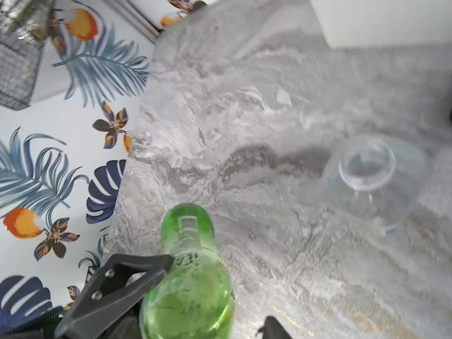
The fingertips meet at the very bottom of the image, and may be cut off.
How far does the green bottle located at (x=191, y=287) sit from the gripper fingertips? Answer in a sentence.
Right now, the green bottle located at (x=191, y=287) is 53 millimetres from the gripper tips.
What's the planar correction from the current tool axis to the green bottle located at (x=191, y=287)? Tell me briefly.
It's 7 millimetres left and 25 millimetres down.
